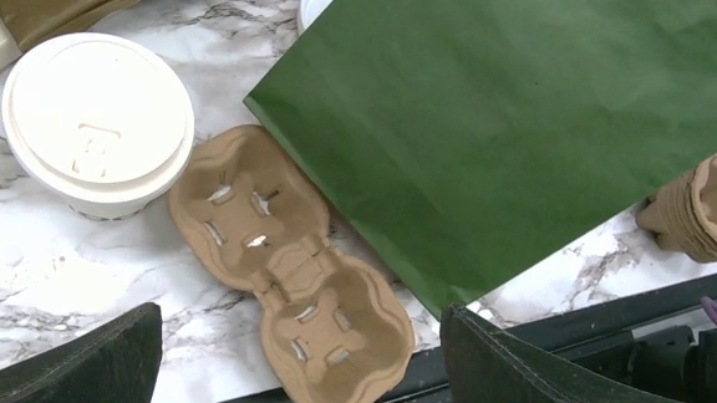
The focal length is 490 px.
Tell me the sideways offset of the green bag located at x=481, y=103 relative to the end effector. I'd say 0.099 meters right.
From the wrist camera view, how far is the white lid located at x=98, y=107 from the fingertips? I estimate 0.163 meters.
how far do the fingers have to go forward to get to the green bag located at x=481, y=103 Around 0.169 meters forward.
